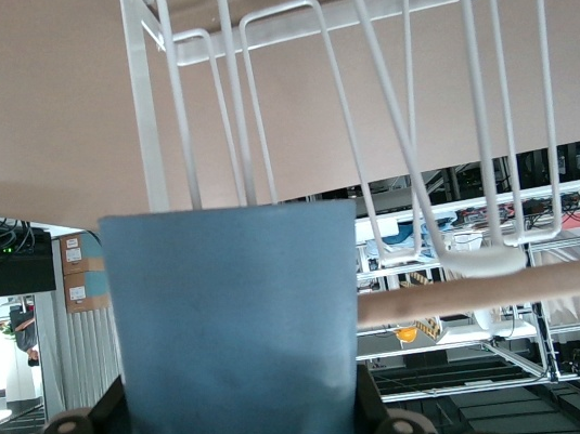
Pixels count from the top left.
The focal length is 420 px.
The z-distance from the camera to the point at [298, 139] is forty-nine centimetres.
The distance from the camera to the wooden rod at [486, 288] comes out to sixteen centimetres.
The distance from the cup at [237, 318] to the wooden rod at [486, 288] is eleven centimetres.
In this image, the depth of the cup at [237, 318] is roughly ten centimetres.
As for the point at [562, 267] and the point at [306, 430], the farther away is the point at [562, 267].
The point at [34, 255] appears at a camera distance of seventy-eight centimetres.
